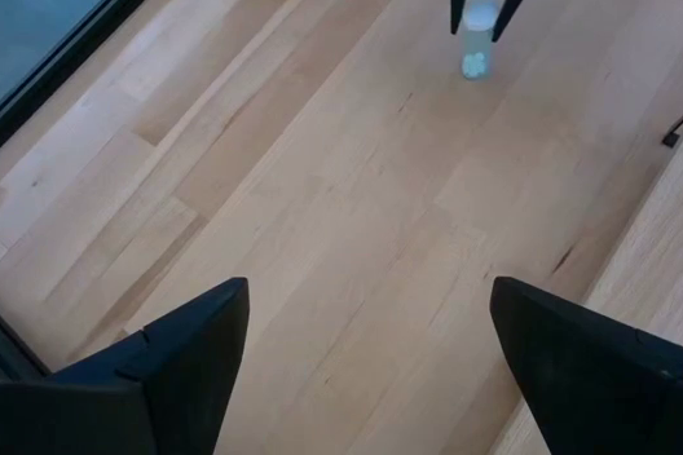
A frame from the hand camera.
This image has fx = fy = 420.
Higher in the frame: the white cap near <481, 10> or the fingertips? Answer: the white cap near <481, 10>
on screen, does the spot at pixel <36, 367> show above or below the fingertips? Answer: below
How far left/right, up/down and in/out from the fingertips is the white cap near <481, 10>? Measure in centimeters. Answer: 10.1 centimeters right, then 10.0 centimeters up, then 24.3 centimeters forward
